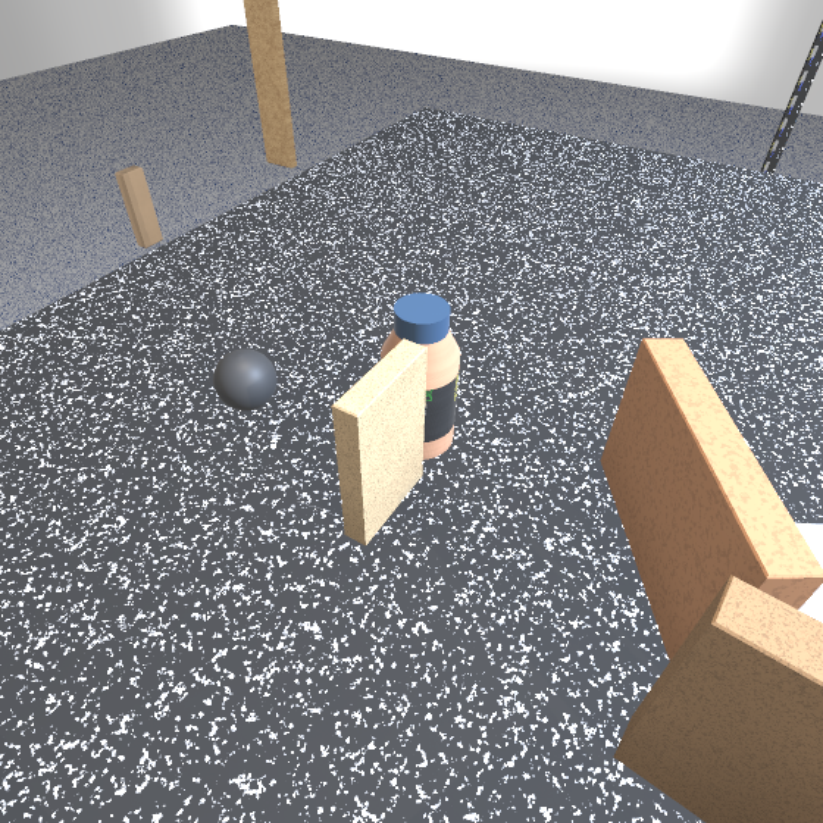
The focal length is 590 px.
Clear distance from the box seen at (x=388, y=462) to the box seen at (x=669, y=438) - 4.3 inches
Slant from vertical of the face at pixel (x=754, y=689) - 0°
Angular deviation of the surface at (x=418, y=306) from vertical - 90°
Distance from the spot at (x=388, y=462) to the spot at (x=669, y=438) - 5.2 inches
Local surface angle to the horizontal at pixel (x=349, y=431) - 90°
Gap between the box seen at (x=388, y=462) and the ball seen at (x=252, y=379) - 3.8 inches
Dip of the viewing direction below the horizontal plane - 43°
